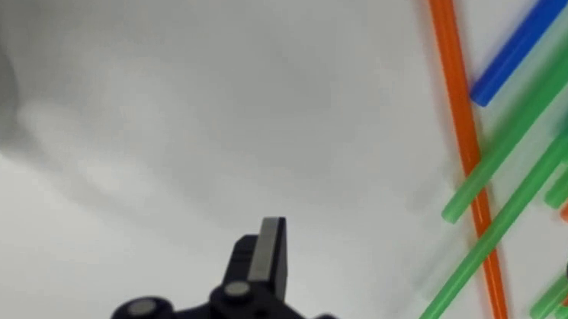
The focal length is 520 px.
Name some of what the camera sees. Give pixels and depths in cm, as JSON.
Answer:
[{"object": "red-orange straw", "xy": [449, 52], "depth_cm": 18.8}]

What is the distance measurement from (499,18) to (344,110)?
65 millimetres

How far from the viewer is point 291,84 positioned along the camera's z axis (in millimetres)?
197

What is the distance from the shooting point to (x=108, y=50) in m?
0.19

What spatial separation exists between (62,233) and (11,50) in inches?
3.39

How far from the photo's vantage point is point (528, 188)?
0.743ft

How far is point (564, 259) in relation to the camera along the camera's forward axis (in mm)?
257

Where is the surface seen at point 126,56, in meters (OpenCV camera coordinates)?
(-0.055, -0.036, 0.190)

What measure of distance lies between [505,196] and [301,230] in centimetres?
9.5

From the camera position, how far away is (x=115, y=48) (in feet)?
0.62

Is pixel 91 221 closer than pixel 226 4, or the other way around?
pixel 226 4

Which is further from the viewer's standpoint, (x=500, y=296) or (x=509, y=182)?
(x=500, y=296)

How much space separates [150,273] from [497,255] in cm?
17.1

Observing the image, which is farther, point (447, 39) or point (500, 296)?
point (500, 296)

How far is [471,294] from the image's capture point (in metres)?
0.27

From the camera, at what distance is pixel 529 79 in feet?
0.65

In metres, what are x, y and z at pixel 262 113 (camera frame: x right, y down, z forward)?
(-0.008, -0.018, 0.204)

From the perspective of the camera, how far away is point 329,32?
0.18 m
